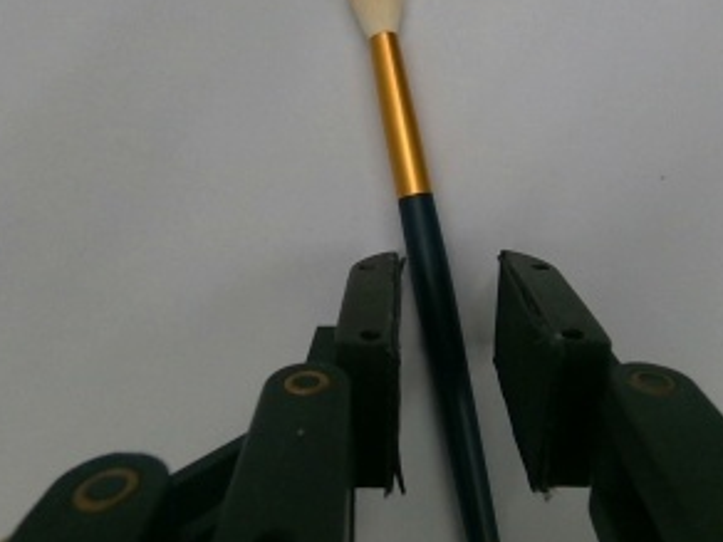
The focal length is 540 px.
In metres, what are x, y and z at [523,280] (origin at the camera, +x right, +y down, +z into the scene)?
(0.026, 0.002, 0.084)

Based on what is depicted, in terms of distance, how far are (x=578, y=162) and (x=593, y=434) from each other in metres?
0.067

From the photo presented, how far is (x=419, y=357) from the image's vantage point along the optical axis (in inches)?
4.52

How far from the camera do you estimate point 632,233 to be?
0.114 metres

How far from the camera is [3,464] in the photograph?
116 millimetres

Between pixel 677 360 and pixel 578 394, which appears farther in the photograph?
pixel 677 360

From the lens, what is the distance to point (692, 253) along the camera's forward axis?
0.114 m

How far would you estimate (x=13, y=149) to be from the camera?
119 mm

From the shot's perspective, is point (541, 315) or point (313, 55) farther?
point (313, 55)

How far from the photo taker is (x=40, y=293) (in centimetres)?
11.8

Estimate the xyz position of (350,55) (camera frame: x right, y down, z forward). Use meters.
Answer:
(-0.002, -0.047, 0.118)

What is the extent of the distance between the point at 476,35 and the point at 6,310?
0.118 meters

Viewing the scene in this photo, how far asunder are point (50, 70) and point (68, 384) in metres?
0.068

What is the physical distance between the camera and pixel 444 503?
113mm

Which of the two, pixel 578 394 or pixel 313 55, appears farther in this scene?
pixel 313 55

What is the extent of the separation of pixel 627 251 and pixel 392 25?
71mm

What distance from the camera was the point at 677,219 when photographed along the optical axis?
11.4cm

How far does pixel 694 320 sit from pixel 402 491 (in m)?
0.074

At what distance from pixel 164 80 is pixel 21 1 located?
36 millimetres

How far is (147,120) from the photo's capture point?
119 millimetres

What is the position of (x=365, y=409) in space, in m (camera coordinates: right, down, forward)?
(0.001, 0.018, 0.069)
